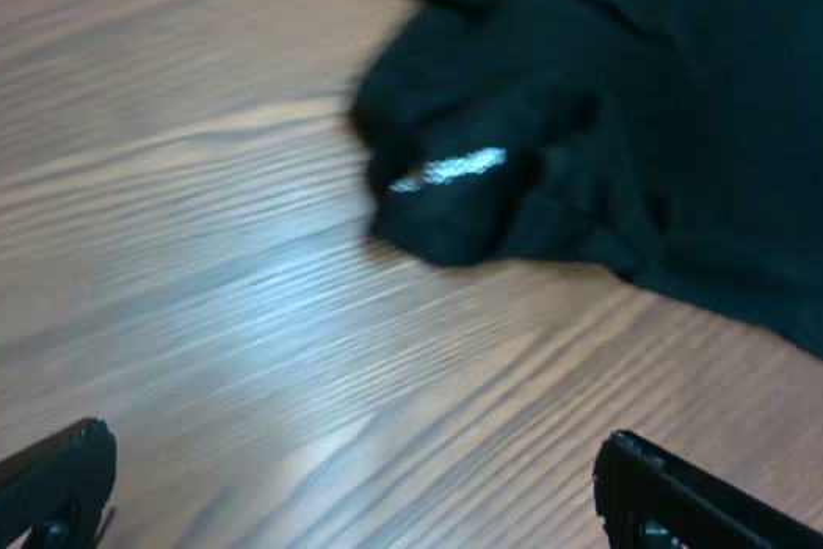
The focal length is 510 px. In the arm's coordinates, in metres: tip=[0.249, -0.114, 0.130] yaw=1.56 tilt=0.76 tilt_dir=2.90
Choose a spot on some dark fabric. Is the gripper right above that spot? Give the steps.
Dark fabric: at (659, 96)
Spot straight below the gripper: (288, 426)
Offset right in the picture ~ 0.224 m
Offset up in the picture ~ 0.201 m
Picture right, in the arm's axes = (cos(yaw), sin(yaw)) = (cos(1.56), sin(1.56)) = (0.011, 1.000)
Picture up, in the arm's axes = (-sin(yaw), cos(yaw)) = (-1.000, 0.011)
Move = offset right * picture right + offset up * picture up = 0.224 * (0.011, 1.000) + 0.201 * (-1.000, 0.011) = (-0.199, 0.226) m
New position = tip + move = (0.249, -0.114) + (-0.199, 0.226) = (0.050, 0.112) m
Length of the move = sqrt((-0.199)**2 + 0.226**2) = 0.301 m
Lined up (within 0.02 m)? 0.301 >= 0.02, so no
